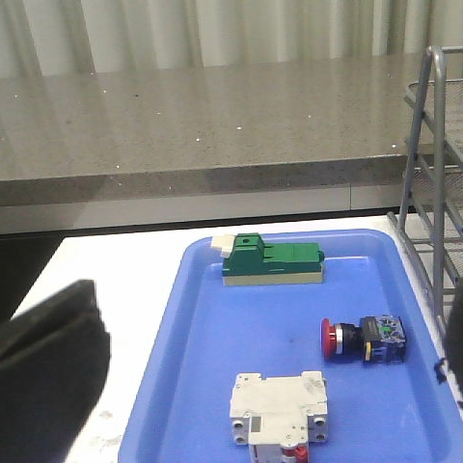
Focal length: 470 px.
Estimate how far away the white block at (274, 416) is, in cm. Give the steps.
Actual span ≈ 7.4 cm
Opposite edges: (231, 418), (327, 415)
Span in the image = √((327 - 231)² + (418 - 415)²) = 96 px
Depth = focal length · actual span / span in the image = 470 · 7.4 / 96 = 36.2 cm
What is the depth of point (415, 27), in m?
1.176
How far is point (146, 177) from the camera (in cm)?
64.6
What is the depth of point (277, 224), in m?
0.676
